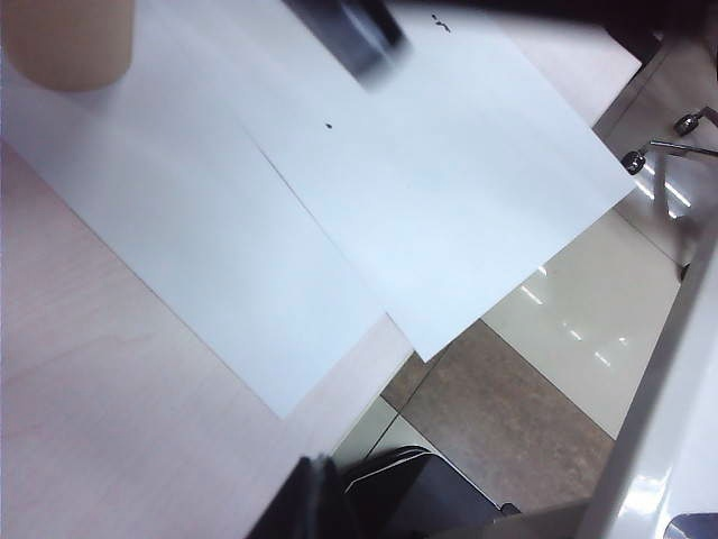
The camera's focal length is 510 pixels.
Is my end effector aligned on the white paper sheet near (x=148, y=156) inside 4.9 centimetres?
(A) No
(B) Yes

(A) No

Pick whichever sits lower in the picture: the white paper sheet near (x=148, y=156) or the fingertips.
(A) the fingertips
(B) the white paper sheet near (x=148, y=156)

(A) the fingertips

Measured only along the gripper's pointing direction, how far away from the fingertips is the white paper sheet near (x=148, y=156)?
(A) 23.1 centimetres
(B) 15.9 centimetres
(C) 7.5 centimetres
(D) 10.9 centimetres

(B) 15.9 centimetres

